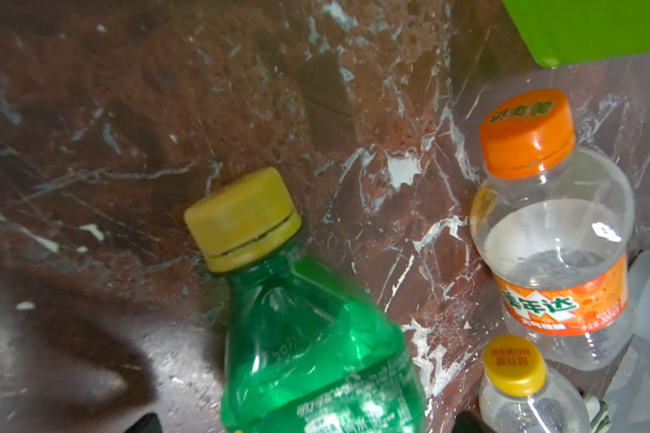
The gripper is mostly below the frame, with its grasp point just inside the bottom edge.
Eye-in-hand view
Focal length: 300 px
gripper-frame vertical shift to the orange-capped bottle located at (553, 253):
up 34 mm
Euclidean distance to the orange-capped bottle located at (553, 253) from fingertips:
122 mm
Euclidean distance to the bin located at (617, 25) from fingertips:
202 mm
